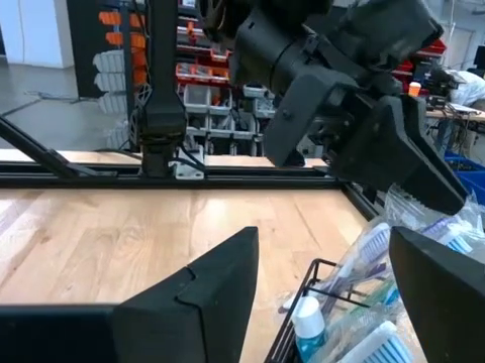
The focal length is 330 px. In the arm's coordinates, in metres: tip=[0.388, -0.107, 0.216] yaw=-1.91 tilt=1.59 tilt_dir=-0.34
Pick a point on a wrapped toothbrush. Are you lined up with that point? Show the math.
Wrapped toothbrush: at (434, 219)
Where the gripper would land if it went straight down: below the image
Offset right in the image ≈ 0.080 m
Offset up in the image ≈ 0.082 m
Image right, in the arm's axes = (cos(yaw), sin(yaw)) = (cos(-1.91), sin(-1.91)) = (-0.333, -0.943)
Image up, in the arm's axes = (-sin(yaw), cos(yaw)) = (0.943, -0.333)
Move = offset right × image right + offset up × image up = 0.080 × (-0.333, -0.943) + 0.082 × (0.943, -0.333) = (0.051, -0.103) m
Target = tip + move = (0.388, -0.107) + (0.051, -0.103) = (0.439, -0.210) m
Distance to move = √(0.051² + (-0.103)²) = 0.115 m
Lined up (within 0.02 m)? 0.115 ≥ 0.02, so no
